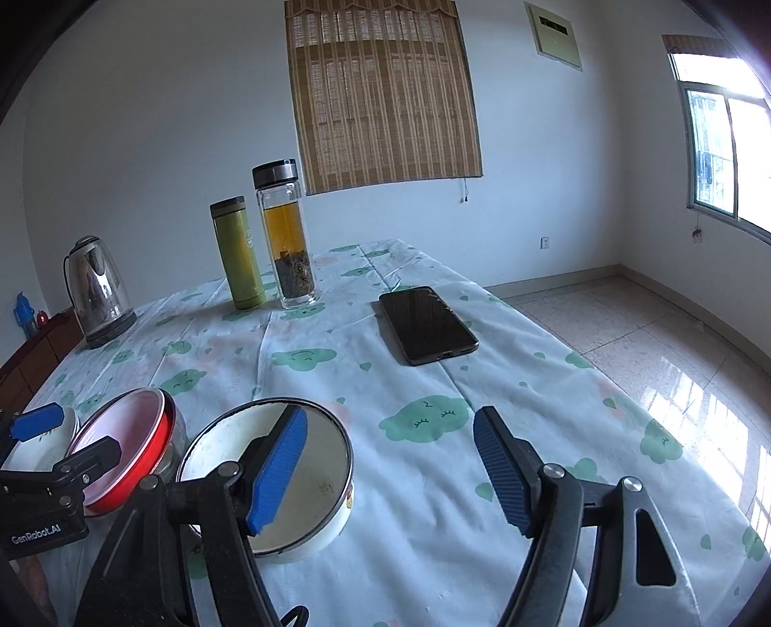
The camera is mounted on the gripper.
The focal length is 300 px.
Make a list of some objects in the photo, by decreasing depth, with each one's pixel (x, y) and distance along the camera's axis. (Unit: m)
1. green thermos bottle: [230, 217]; 0.391 m
2. glass tea bottle: [277, 187]; 0.350 m
3. black smartphone: [426, 330]; 0.315 m
4. white bowl: [314, 508]; 0.156 m

